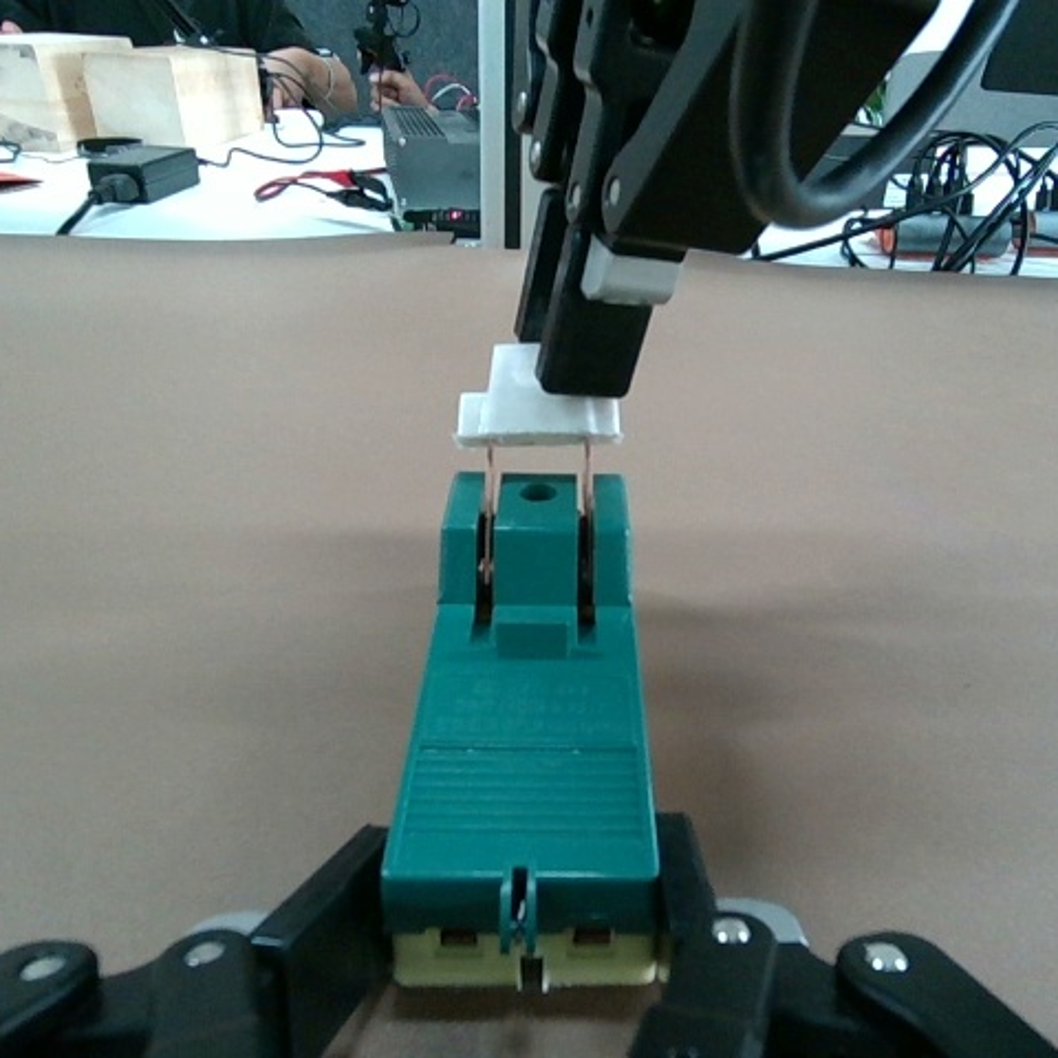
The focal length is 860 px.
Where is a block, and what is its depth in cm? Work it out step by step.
Pixel: (175, 98)
Endpoints: (91, 98), (258, 98)
Apparent size = 258 - 91 = 167 px
Physical size ≈ 18.3 cm
Depth = focal length · physical size / apparent size = 860 · 18.3 / 167 = 94.2 cm
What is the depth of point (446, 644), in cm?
16.8
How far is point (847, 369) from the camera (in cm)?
40.3
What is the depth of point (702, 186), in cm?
14.0
